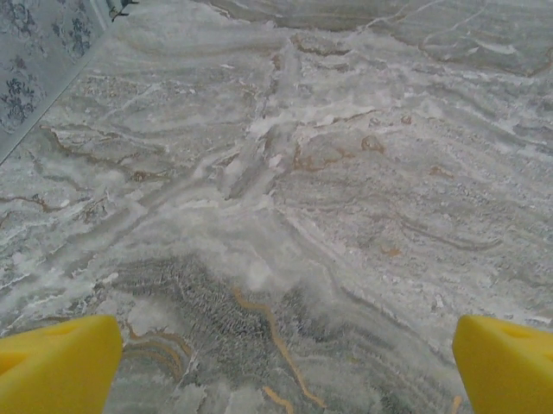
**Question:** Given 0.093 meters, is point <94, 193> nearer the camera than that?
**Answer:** no

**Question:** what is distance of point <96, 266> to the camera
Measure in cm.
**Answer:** Somewhere near 17.1 centimeters.

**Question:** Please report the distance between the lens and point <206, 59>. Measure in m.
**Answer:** Point <206, 59> sits about 0.280 meters away.

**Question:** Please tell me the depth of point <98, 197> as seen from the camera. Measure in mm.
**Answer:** It's 198 millimeters away.

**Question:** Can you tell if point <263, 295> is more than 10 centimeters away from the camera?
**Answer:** yes

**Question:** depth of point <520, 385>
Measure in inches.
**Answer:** Around 2.7 inches.

